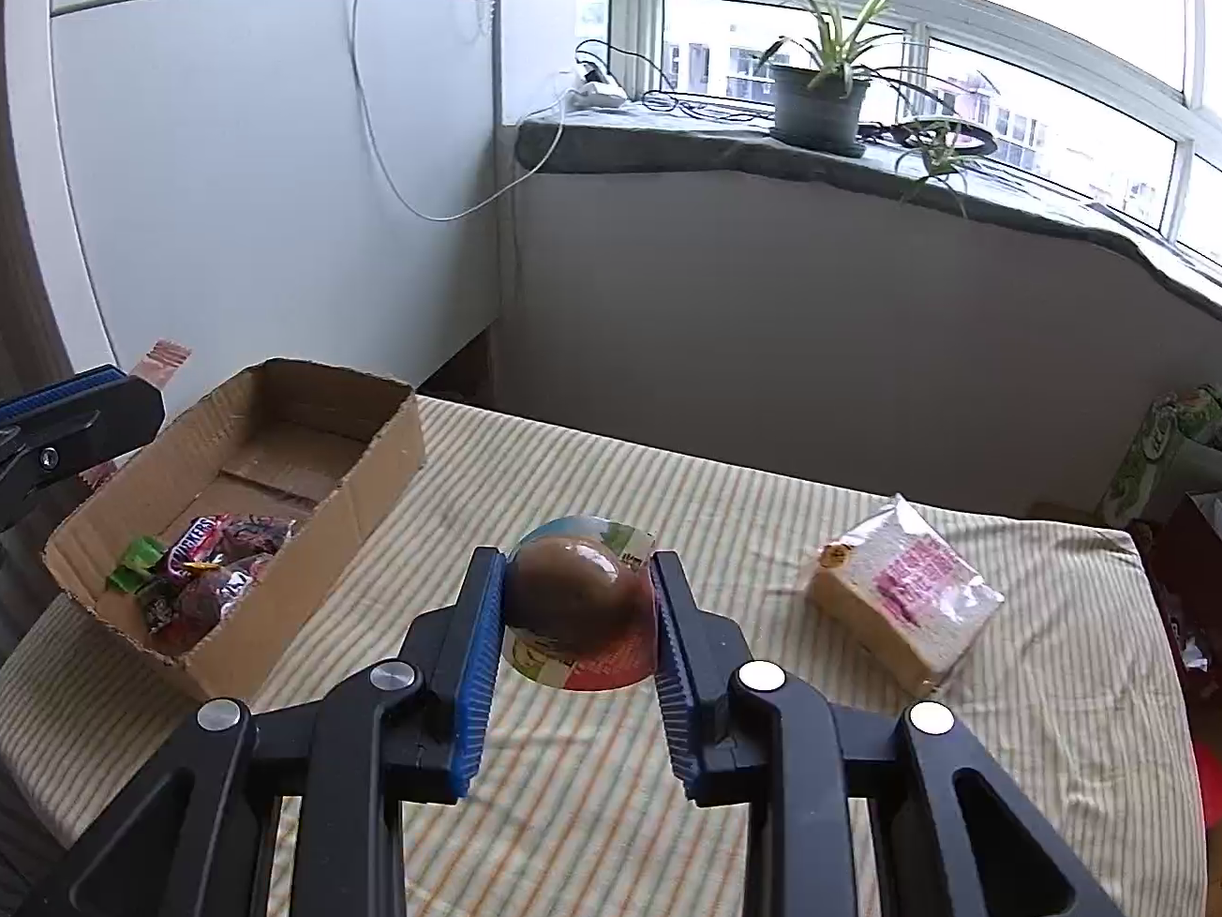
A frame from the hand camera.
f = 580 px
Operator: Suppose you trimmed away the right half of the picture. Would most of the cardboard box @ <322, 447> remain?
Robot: yes
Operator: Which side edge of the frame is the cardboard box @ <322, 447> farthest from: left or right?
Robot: right
